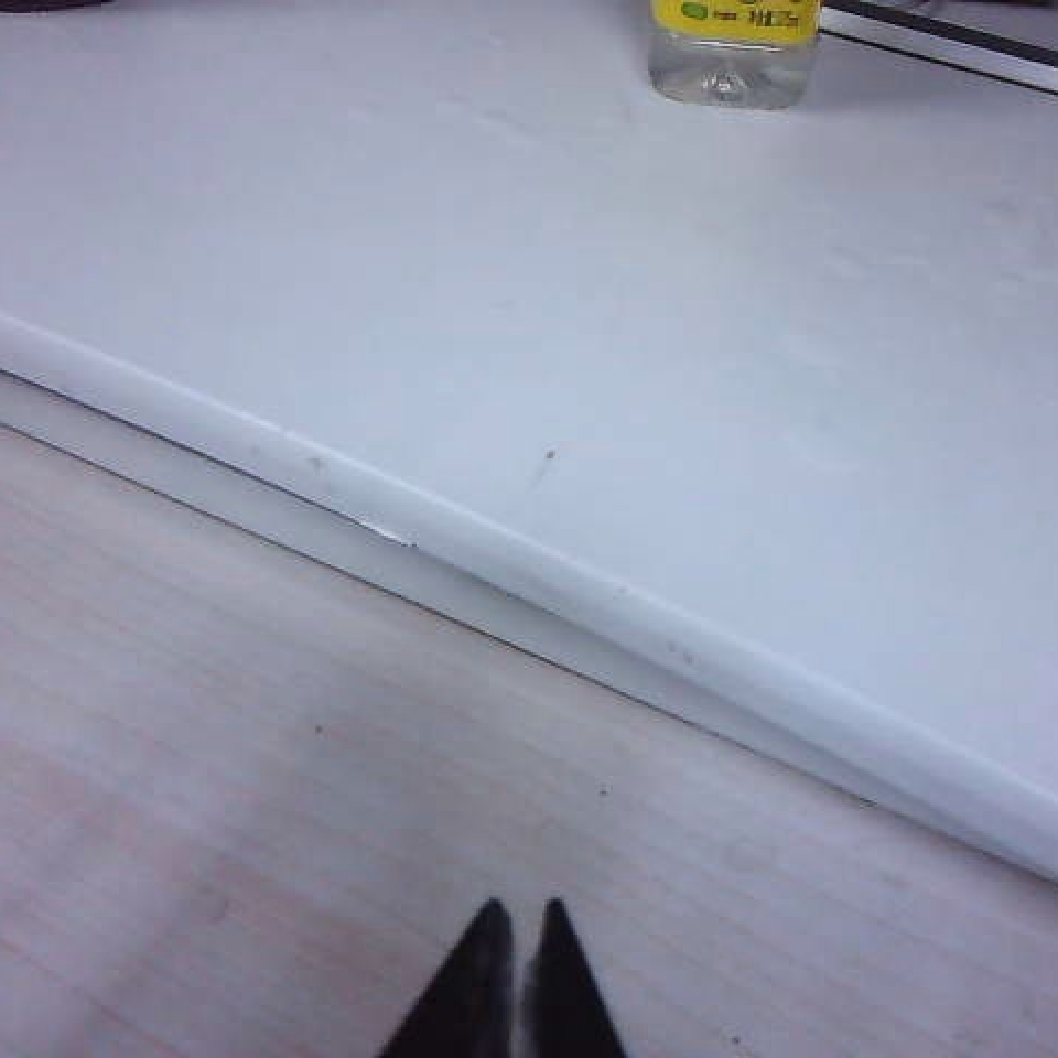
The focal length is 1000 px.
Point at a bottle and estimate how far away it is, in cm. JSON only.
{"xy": [724, 54], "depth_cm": 32.3}
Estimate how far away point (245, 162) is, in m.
0.28
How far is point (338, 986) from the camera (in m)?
0.15
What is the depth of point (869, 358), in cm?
23.9
